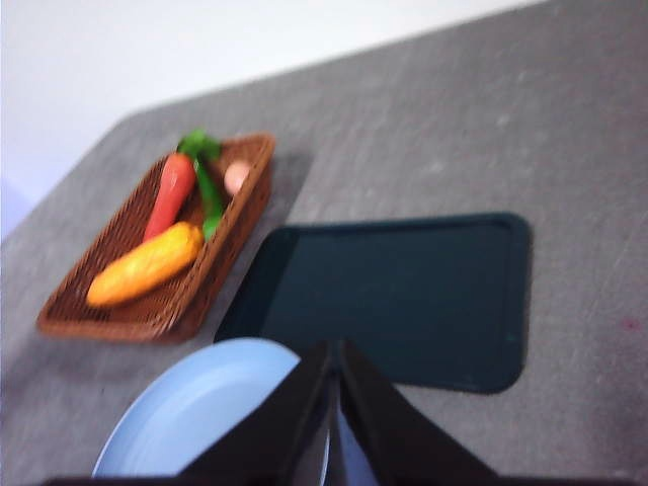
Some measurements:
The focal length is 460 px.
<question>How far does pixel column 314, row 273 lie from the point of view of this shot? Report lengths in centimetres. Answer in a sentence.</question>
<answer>Measured from the camera, pixel column 314, row 273 is 43.5 cm away.</answer>
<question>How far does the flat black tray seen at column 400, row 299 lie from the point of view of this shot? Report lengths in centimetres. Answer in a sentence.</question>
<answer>Measured from the camera, the flat black tray seen at column 400, row 299 is 37.6 cm away.</answer>
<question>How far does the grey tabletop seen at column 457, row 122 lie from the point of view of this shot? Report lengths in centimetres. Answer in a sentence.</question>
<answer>Measured from the camera, the grey tabletop seen at column 457, row 122 is 51.7 cm away.</answer>
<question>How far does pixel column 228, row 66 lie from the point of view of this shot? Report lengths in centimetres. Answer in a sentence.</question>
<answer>Measured from the camera, pixel column 228, row 66 is 84.5 cm away.</answer>
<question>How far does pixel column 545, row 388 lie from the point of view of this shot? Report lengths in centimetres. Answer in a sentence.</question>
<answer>Measured from the camera, pixel column 545, row 388 is 28.9 cm away.</answer>
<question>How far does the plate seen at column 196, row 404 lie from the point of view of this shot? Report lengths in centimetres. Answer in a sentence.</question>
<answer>Measured from the camera, the plate seen at column 196, row 404 is 39.2 cm away.</answer>
